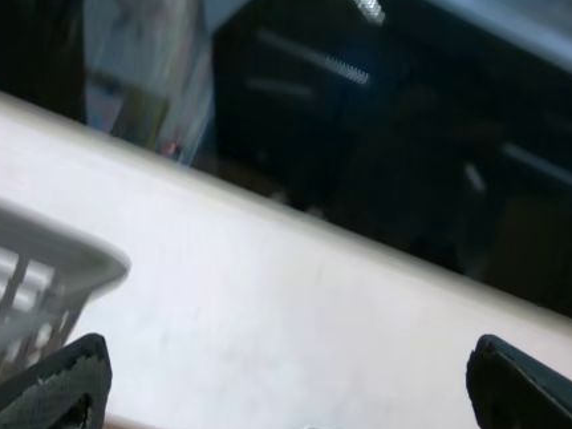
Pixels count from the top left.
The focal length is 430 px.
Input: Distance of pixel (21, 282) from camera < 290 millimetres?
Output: No.
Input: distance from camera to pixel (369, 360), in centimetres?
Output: Along the camera's viewing axis, pixel (369, 360) is 68.9 centimetres out.
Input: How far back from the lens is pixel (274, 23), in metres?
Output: Looking through the camera, pixel (274, 23) is about 0.665 metres away.
